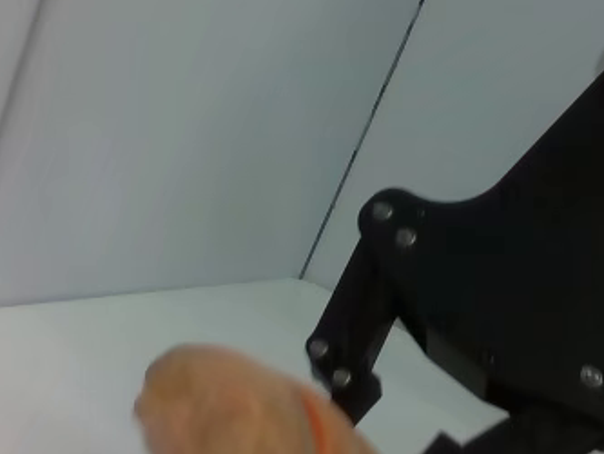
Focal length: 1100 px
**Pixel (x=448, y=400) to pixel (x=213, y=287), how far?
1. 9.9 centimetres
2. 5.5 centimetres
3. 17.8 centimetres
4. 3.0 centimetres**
3.

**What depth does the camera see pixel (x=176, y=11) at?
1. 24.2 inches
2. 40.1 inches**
1.

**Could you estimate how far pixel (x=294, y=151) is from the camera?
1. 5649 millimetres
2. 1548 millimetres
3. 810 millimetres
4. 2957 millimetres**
3.

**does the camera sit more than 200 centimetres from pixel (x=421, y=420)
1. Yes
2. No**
2.

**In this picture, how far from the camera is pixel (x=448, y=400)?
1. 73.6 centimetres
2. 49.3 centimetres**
1.

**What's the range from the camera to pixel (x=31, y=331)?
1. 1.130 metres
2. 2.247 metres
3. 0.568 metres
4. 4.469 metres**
3.

